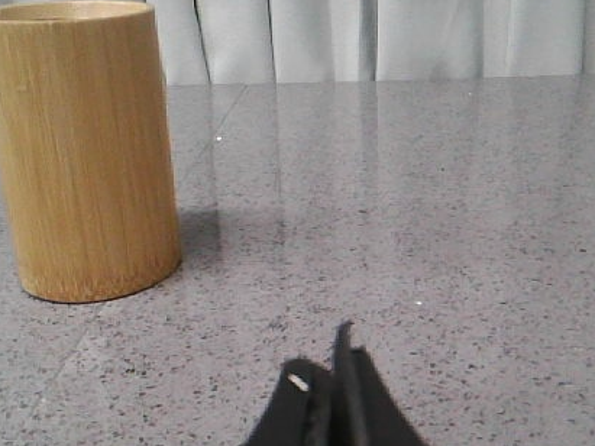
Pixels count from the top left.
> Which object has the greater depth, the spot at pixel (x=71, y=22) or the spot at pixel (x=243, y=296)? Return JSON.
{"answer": "spot at pixel (x=243, y=296)"}
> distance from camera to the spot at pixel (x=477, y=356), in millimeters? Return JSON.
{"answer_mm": 286}
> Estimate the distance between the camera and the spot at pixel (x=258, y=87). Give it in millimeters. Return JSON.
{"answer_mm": 749}
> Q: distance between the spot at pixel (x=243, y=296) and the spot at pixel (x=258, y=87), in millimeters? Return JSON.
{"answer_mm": 445}
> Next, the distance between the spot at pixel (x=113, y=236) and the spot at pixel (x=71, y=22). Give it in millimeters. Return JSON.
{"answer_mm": 97}
